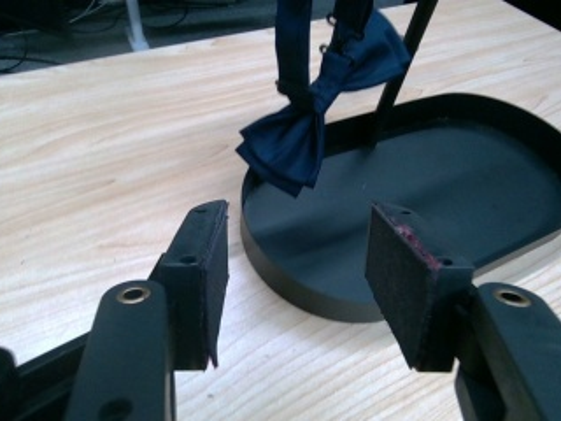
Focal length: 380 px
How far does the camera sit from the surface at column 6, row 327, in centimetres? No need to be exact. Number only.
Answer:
21
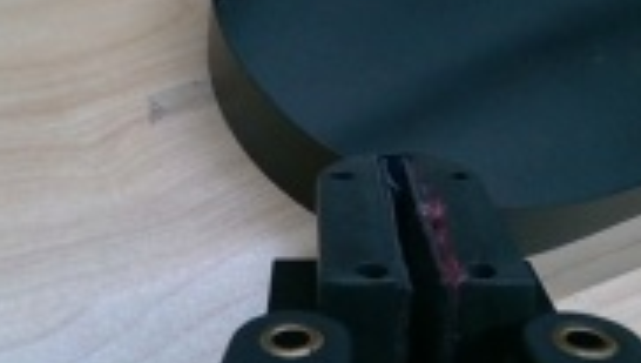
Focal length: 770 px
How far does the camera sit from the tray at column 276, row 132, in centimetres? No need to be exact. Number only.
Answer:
20
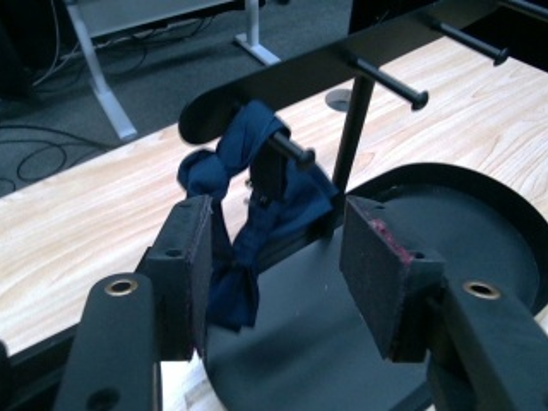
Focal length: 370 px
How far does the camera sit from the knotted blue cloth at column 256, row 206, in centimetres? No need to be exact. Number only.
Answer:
20
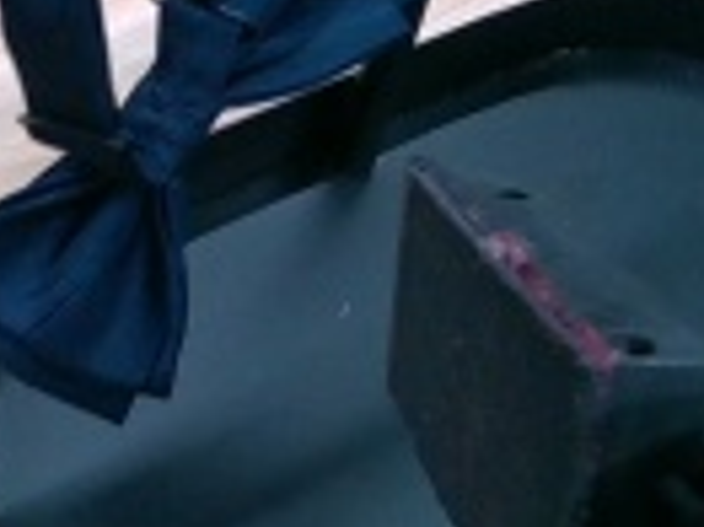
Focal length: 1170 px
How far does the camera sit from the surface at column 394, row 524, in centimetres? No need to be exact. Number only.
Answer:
29
